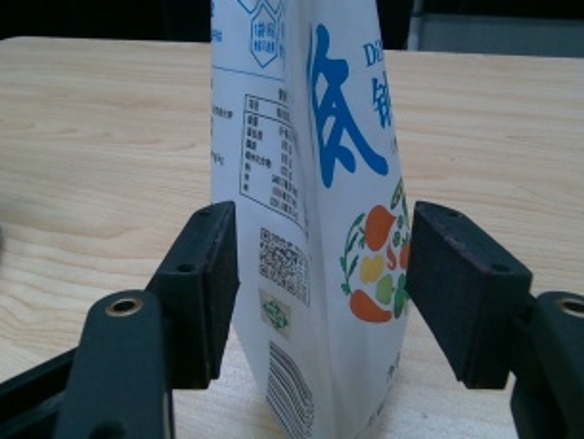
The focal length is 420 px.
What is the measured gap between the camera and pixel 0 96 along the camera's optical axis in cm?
43.0

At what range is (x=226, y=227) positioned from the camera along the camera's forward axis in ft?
0.299

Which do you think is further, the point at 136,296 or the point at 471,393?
the point at 471,393

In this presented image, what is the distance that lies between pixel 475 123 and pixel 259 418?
0.853 feet

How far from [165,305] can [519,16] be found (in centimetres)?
158.7

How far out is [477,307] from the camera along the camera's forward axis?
7.4 cm

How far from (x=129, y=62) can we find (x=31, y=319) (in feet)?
1.220

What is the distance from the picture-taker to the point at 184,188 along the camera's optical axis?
27.1 centimetres

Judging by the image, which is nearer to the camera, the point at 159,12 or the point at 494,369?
the point at 494,369

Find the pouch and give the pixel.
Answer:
(316, 135)

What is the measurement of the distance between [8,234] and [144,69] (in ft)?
0.896

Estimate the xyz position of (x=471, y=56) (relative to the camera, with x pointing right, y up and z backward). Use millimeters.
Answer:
(179, 162, -412)

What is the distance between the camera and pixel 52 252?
232 mm

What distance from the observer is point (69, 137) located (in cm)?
34.3

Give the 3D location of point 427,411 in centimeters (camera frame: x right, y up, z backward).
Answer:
(4.9, -6.9, -14.9)

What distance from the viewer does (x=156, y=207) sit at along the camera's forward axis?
0.257 meters

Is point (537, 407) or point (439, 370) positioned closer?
point (537, 407)

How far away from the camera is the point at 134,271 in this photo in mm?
215
